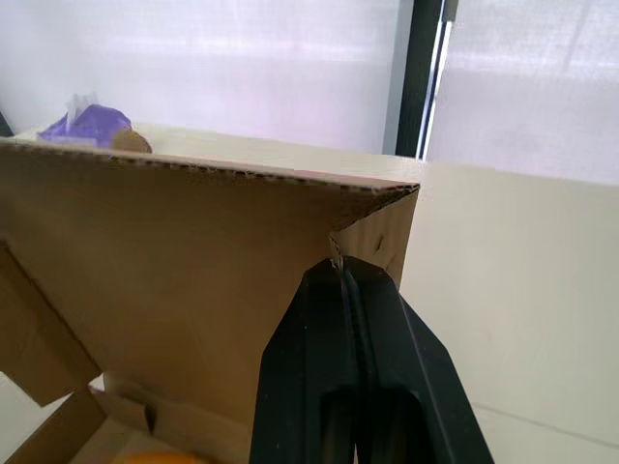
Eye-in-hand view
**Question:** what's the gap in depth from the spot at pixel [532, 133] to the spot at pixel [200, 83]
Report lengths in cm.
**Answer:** 14.8 centimetres.

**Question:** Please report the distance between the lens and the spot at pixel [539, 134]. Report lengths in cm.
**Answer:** 68.4 centimetres.

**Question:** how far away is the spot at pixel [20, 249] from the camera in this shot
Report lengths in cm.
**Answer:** 18.3 centimetres.

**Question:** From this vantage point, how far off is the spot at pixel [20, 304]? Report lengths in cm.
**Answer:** 19.3 centimetres.

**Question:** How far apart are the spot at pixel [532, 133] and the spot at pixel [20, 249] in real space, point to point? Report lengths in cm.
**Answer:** 77.1 centimetres.

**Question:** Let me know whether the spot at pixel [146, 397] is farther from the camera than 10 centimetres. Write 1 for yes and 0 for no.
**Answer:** 1

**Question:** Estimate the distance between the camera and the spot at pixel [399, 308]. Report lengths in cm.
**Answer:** 7.1 centimetres.

